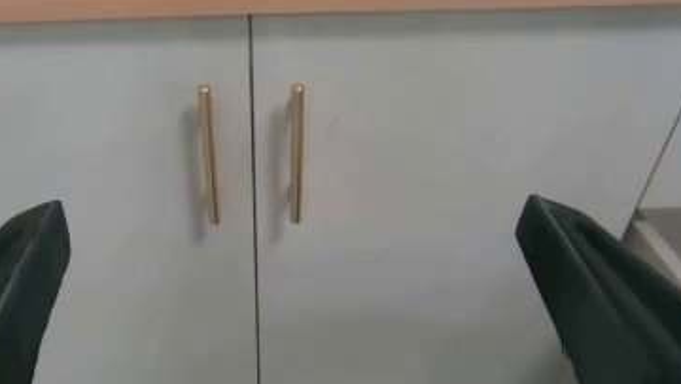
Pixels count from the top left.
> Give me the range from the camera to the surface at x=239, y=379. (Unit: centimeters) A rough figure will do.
80 centimeters
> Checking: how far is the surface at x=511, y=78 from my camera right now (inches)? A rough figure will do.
23 inches
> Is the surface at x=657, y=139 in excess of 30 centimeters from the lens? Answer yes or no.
yes
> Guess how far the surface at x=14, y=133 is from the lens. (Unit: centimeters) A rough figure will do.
55 centimeters
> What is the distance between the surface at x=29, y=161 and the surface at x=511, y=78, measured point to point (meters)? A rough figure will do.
0.46 meters
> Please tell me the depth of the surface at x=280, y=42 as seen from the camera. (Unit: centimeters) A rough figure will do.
54 centimeters
